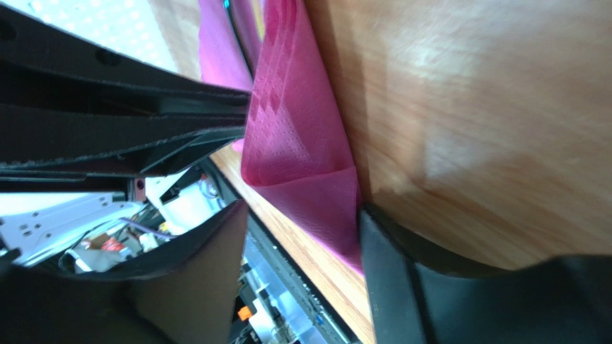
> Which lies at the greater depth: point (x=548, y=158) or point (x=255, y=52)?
Point (x=255, y=52)
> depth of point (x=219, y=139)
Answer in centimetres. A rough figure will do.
18 centimetres
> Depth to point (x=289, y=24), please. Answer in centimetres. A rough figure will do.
11 centimetres
